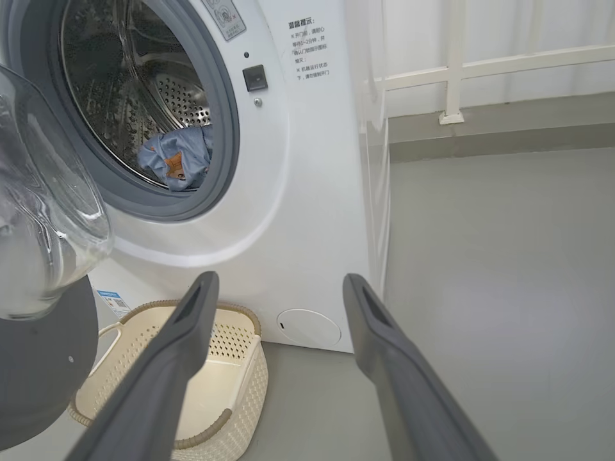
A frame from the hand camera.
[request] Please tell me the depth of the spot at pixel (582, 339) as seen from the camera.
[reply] about 0.479 meters
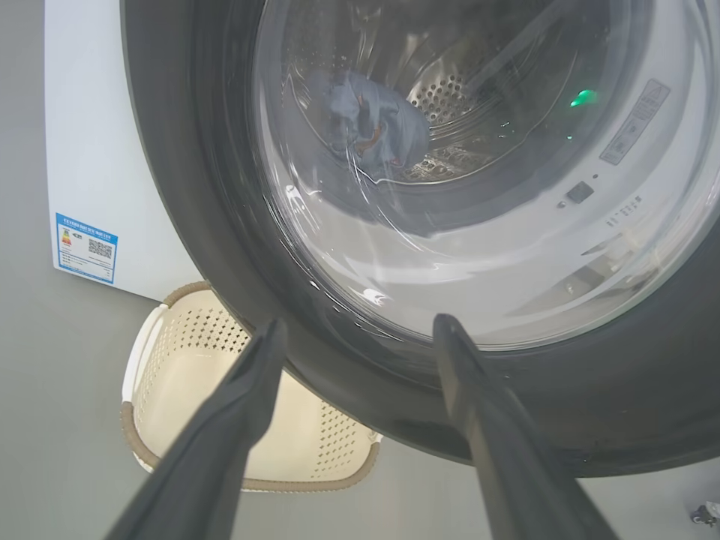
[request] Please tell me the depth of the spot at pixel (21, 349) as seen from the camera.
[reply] about 0.412 meters
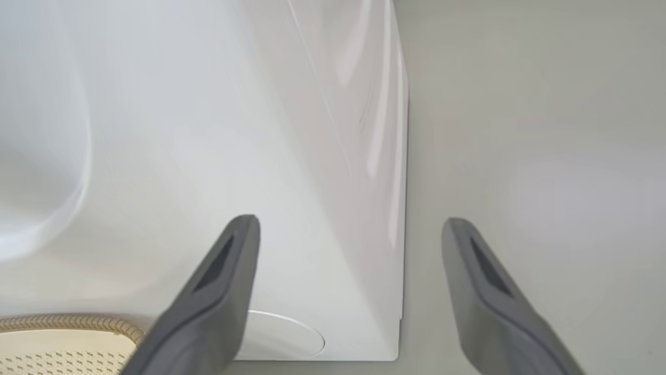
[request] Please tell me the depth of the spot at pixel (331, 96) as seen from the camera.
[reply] about 0.262 meters
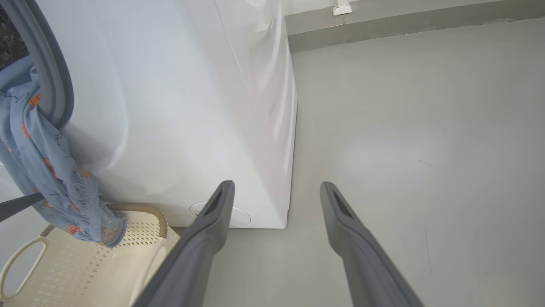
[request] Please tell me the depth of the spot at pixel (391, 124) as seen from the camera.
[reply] about 0.494 meters
